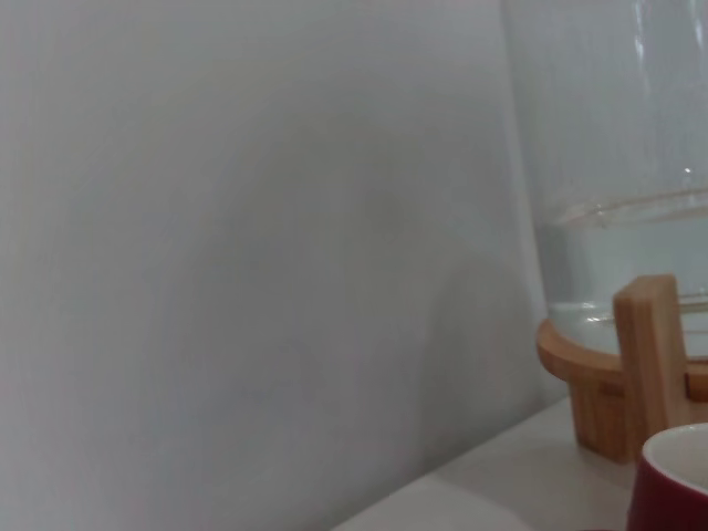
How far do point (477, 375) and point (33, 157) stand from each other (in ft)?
1.005

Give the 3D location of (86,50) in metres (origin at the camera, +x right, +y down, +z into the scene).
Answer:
(-0.120, -0.101, 0.315)

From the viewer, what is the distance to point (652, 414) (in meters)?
0.249

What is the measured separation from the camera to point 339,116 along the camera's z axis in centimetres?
39.3

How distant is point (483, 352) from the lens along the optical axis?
467mm

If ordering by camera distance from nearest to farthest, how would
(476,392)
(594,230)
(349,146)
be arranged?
(594,230) → (349,146) → (476,392)

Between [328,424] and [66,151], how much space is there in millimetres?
207

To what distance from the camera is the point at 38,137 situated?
30.6cm

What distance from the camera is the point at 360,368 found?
41.0 cm

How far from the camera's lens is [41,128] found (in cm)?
30.7

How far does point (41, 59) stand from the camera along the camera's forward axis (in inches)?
12.02

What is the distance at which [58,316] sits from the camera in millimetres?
315

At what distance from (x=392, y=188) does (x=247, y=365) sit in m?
0.140

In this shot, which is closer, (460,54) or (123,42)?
(123,42)

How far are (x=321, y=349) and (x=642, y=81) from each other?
216 mm

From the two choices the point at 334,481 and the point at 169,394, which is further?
the point at 334,481

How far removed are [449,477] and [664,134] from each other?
0.240 meters

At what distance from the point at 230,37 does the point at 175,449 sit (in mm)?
216

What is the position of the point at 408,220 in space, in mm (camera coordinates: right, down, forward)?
(39, -30, 426)

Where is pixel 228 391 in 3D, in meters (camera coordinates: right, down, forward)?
(-0.063, 0.066, 0.363)

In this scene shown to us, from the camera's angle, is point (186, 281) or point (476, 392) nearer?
point (186, 281)

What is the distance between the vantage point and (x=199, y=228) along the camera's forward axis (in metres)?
0.350

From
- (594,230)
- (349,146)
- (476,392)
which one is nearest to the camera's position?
(594,230)
